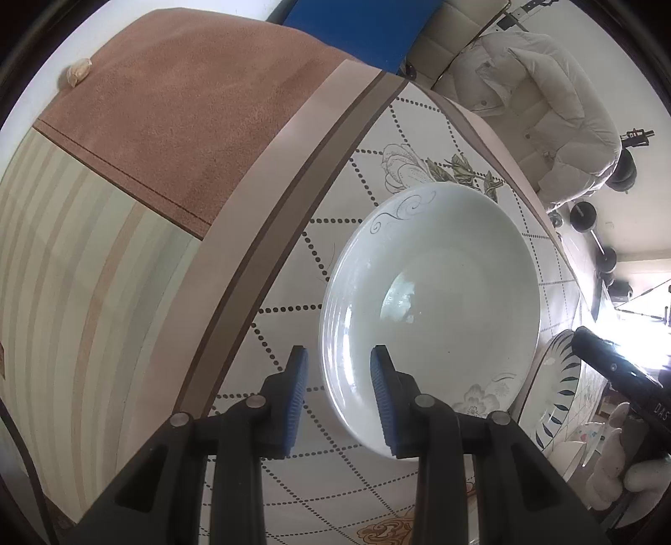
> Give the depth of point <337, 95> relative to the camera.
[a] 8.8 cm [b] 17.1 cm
[b]
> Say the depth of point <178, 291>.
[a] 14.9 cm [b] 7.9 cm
[a]
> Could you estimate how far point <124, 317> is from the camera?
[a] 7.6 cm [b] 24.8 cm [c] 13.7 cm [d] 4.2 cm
[c]
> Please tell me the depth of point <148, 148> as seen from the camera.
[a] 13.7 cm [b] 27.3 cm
[a]
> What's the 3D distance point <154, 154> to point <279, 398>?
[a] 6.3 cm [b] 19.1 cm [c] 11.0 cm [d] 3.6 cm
[b]
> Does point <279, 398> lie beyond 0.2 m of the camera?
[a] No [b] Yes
[a]
